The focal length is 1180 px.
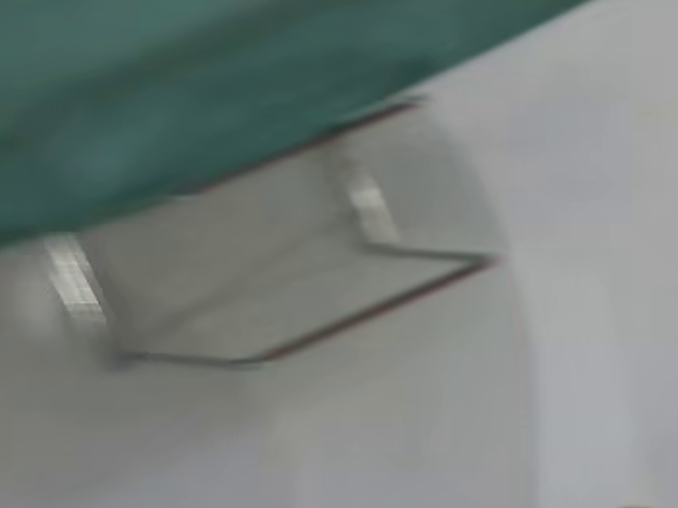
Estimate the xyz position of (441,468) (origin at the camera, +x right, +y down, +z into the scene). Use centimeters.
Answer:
(3.1, 6.6, 36.0)

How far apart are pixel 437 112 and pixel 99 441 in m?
0.139

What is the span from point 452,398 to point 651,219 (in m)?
0.086

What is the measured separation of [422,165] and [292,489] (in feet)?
0.343

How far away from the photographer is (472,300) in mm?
363

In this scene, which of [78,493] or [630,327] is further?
[630,327]

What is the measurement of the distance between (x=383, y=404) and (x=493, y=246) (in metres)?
0.059

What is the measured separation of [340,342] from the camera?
1.152ft

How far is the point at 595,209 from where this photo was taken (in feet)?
1.232

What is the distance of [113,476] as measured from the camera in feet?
1.087

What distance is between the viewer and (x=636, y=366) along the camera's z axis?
0.379 metres

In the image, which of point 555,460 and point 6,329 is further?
point 555,460

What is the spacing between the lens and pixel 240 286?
0.342 meters

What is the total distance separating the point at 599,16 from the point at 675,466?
0.144 m

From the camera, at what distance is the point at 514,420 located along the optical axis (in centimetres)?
36.7

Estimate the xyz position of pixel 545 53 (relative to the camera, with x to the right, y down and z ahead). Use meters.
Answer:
(0.063, -0.061, 0.371)

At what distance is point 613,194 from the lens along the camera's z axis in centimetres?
37.7

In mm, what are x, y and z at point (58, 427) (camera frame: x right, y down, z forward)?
(-79, 49, 327)

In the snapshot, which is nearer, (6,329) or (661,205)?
(6,329)

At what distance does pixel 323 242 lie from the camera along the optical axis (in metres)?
0.349
